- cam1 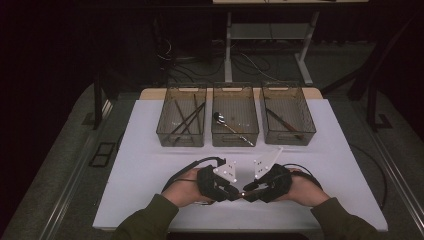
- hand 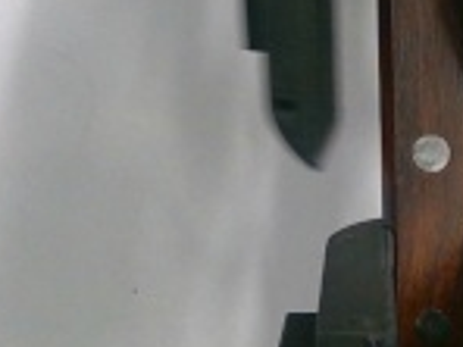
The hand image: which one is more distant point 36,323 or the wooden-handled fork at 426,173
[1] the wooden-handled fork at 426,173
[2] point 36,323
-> [2]
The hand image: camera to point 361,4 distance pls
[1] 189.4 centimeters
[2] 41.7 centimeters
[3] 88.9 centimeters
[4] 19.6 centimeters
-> [4]
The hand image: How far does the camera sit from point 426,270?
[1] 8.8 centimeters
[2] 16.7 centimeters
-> [1]
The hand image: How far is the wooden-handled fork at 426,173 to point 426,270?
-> 1.3 centimeters
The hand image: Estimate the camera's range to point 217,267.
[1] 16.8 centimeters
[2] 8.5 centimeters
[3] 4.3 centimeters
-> [1]
